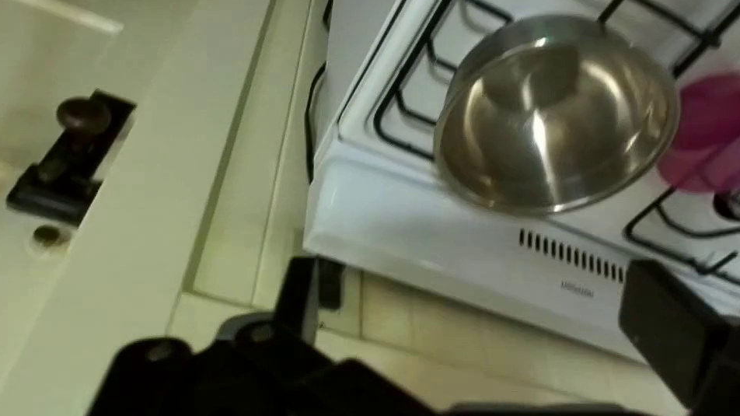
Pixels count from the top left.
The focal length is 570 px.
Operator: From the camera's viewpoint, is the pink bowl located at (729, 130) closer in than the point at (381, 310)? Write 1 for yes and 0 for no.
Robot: 1
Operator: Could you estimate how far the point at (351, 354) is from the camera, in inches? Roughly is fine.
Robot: 23 inches
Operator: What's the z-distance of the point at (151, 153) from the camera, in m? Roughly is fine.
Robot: 0.64 metres
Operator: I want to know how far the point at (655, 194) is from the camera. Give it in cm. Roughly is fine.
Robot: 63 centimetres
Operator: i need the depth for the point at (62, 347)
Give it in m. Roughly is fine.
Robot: 0.46 metres
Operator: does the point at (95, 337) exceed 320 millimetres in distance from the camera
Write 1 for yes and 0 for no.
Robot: 1
